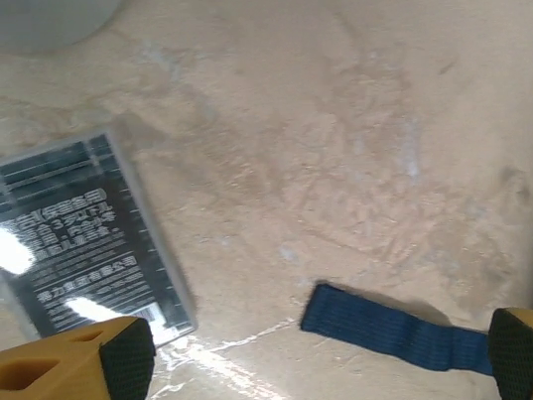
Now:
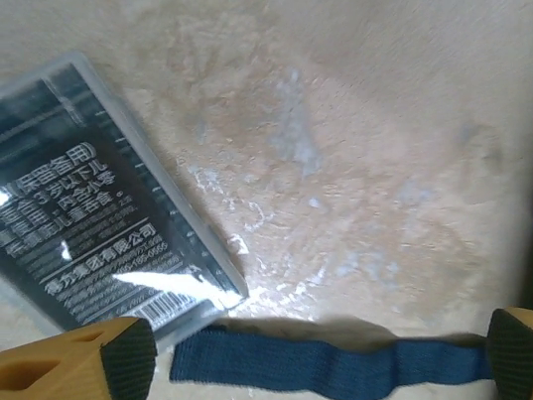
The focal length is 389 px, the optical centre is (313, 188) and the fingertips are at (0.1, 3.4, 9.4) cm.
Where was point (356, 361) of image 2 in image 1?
[432, 331]
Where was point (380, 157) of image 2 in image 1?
[456, 181]
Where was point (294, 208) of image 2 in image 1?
[401, 208]
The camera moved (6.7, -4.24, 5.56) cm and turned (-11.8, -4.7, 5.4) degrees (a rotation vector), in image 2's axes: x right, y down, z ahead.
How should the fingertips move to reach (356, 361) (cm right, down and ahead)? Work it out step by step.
In image 1: (432, 331)
Lens distortion: small
Without the rotation = (432, 331) rotated by (11.8, 4.7, -5.4) degrees = (470, 235)
Shift in y = 235 - 361 = -126 px
Pixels from centre = 235 - 188 = 47 px
Depth = (focal length · move down - pixels from centre · move ahead) / shift = (389 · (-4.24) - 47 · 5.56) / (-126) = (-1649.36 - 261.32) / (-126) = -1910.68 / (-126) = 15.2 cm
Right of the camera = (x - centre x) · depth / focal length = (356 - 313) · 15.2 / 389 = 1.7 cm
Down from the camera = (y - centre y) · depth / focal length = (361 - 188) · 15.2 / 389 = 6.8 cm
From the fingertips = (right, down, depth) - fingertips = (1.7, 6.8, 15.2) - (0.1, 3.4, 9.4) = (1.6, 3.4, 5.8) cm
Between the fingers? no
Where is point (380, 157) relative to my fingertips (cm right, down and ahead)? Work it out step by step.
In image 1: (456, 181)
Lens distortion: small
Without the rotation = (456, 181) rotated by (11.8, 4.7, -5.4) degrees = (493, 82)
Shift in x = 493 - 380 = 113 px
Pixels from centre = 493 - 313 = 180 px
Depth = (focal length · move right - pixels from centre · move ahead) / shift = (389 · 6.7 - 180 · 5.56) / 113 = (2606.3 - 1000.8) / 113 = 1605.5 / 113 = 14.2 cm
Right of the camera = (x - centre x) · depth / focal length = (380 - 313) · 14.2 / 389 = 2.4 cm
Down from the camera = (y - centre y) · depth / focal length = (157 - 188) · 14.2 / 389 = -1.1 cm
From the fingertips = (right, down, depth) - fingertips = (2.4, -1.1, 14.2) - (0.1, 3.4, 9.4) = (2.3, -4.5, 4.8) cm
Between the fingers? no
